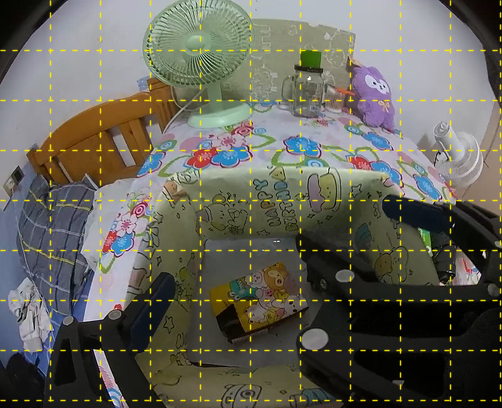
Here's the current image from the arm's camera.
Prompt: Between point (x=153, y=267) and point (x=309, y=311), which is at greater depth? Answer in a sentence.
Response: Between point (x=153, y=267) and point (x=309, y=311), the object deeper in the scene is point (x=309, y=311).

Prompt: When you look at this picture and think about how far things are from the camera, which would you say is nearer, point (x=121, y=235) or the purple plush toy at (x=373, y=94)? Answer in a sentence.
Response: From the camera's viewpoint, the closer of point (x=121, y=235) and the purple plush toy at (x=373, y=94) is point (x=121, y=235).

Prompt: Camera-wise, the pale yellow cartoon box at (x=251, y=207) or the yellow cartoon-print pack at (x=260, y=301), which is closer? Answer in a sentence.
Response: Of the two, the pale yellow cartoon box at (x=251, y=207) and the yellow cartoon-print pack at (x=260, y=301), the one nearest the camera is the yellow cartoon-print pack.

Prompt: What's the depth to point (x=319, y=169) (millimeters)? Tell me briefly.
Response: The distance from the camera to point (x=319, y=169) is 145mm.

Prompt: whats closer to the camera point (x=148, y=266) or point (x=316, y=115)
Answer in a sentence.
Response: Of the two, point (x=148, y=266) and point (x=316, y=115), the one nearest the camera is point (x=148, y=266).

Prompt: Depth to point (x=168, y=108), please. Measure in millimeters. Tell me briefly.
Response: The camera is separated from point (x=168, y=108) by 482mm.

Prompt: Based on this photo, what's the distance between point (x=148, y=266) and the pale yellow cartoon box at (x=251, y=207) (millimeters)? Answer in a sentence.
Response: The distance separating point (x=148, y=266) and the pale yellow cartoon box at (x=251, y=207) is roughly 97mm.

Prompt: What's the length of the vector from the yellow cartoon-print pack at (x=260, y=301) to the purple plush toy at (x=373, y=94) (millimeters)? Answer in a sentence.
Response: The purple plush toy at (x=373, y=94) lies at a distance from the yellow cartoon-print pack at (x=260, y=301) of about 590mm.

